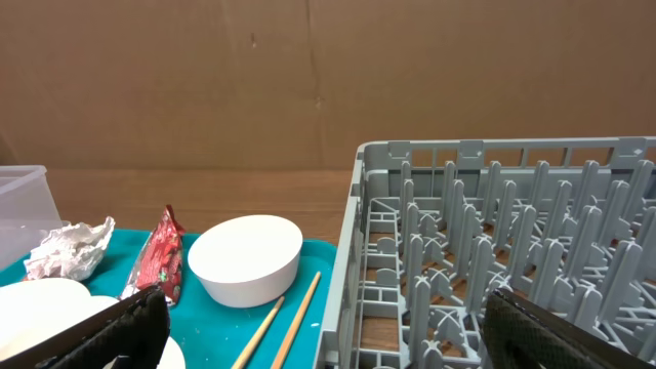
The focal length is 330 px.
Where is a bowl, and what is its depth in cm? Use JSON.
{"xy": [242, 259], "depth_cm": 37.1}
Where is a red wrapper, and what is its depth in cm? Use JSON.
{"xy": [158, 265], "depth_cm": 34.8}
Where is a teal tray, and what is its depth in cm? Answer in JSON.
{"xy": [212, 328], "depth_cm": 31.3}
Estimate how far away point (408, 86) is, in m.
0.548
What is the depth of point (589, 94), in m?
0.512
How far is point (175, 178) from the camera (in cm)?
65.4
